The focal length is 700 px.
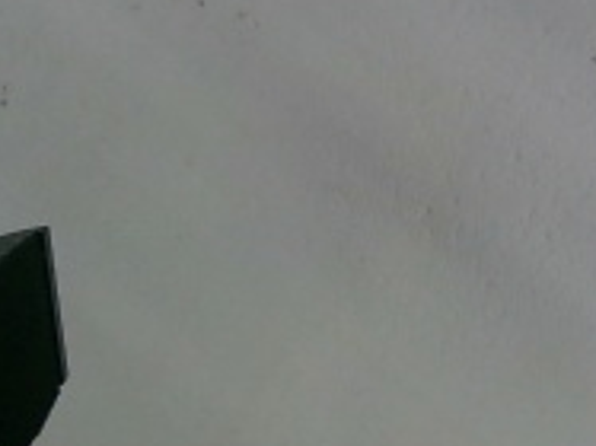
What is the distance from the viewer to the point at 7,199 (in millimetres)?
232

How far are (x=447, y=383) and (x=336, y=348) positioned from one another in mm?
41

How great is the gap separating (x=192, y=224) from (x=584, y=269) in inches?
5.19

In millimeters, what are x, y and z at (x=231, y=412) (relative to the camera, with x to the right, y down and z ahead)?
(-24, 67, 244)

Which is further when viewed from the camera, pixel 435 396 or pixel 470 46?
pixel 435 396

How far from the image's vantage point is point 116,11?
0.22 metres

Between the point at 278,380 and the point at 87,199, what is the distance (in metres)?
0.09

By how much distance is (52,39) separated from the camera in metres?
0.22

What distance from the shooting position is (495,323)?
0.775ft

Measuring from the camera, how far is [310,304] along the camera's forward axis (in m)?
0.24

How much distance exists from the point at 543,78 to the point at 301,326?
0.11 meters

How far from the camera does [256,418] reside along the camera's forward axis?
245 mm

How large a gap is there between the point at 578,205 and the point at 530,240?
19 millimetres

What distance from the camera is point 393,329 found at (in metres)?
0.24

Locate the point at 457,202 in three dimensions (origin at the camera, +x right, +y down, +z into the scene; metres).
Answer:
(0.052, -0.007, 0.229)

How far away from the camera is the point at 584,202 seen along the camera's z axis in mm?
228

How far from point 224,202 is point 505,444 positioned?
12.9cm

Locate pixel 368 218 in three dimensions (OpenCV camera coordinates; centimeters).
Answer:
(2.3, -0.2, 23.0)

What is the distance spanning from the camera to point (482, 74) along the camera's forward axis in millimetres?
221
